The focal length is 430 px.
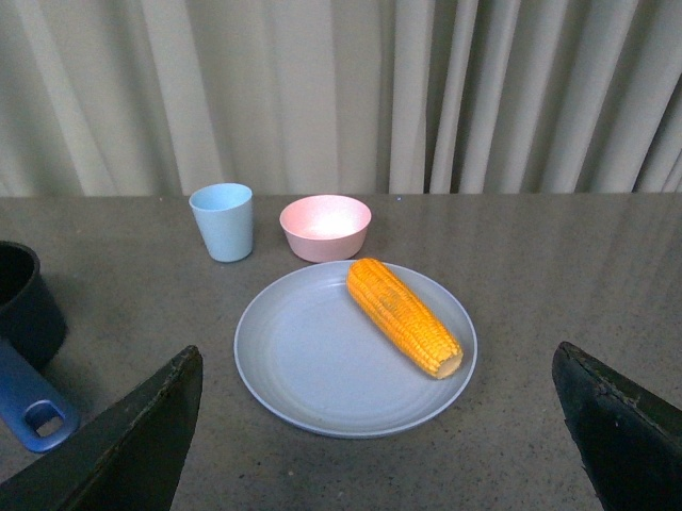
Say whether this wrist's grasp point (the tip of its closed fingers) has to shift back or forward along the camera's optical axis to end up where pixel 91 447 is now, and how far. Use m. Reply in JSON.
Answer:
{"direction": "back", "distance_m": 0.034}

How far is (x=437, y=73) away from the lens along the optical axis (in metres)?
0.616

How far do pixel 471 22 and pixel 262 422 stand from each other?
0.545 meters

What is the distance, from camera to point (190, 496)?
0.304 metres

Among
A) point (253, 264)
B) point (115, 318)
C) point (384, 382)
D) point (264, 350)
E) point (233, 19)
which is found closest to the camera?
point (384, 382)

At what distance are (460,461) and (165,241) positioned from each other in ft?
1.583

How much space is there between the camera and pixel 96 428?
70 millimetres

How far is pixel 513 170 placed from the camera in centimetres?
71.0

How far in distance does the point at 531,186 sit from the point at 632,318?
35.0cm

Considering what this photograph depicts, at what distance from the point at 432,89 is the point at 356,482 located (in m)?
0.540

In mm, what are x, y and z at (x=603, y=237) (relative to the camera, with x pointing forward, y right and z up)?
(606, 378, 32)

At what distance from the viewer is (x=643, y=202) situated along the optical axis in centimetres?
69.9

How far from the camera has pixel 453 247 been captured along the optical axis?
23.04 inches

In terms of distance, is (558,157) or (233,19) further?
(558,157)

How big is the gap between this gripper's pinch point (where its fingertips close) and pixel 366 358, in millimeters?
316

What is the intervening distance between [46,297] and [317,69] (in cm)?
44.2

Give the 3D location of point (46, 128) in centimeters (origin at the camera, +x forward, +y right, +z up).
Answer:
(69.9, -49.1, 22.0)

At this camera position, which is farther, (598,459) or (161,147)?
(161,147)

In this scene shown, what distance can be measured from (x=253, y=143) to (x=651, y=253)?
61.3 centimetres

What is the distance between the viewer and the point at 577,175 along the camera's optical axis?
0.702 meters

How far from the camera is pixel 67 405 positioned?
0.883ft

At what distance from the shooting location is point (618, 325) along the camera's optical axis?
0.452m

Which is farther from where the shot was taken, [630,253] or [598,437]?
[630,253]

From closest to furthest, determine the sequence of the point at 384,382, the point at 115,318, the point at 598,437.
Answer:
the point at 598,437 → the point at 384,382 → the point at 115,318

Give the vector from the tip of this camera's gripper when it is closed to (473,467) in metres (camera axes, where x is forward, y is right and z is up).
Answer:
(0.220, 0.093, -0.135)

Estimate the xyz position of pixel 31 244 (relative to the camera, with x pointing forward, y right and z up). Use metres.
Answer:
(0.606, -0.447, 0.023)

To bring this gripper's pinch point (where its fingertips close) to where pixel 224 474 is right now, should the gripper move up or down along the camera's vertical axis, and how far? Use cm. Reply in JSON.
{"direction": "down", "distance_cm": 13.9}
